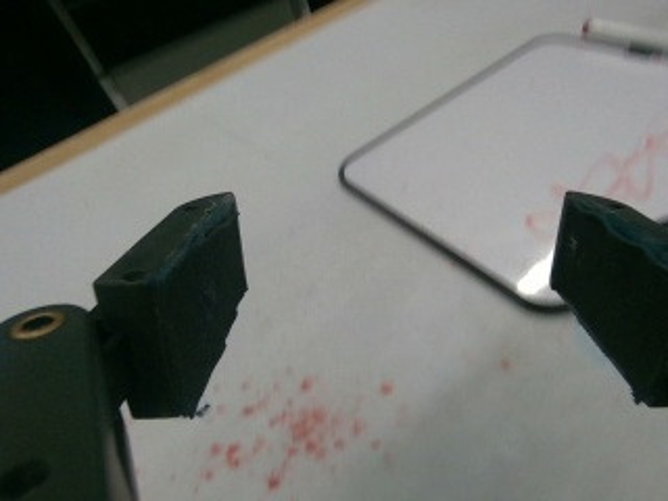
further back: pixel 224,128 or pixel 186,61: Pixel 186,61
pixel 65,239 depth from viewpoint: 29.7 centimetres
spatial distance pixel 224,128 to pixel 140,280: 29.5 centimetres
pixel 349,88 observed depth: 34.5 centimetres
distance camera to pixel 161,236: 9.0 centimetres
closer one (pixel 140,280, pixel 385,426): Pixel 140,280
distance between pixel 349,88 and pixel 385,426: 26.2 centimetres
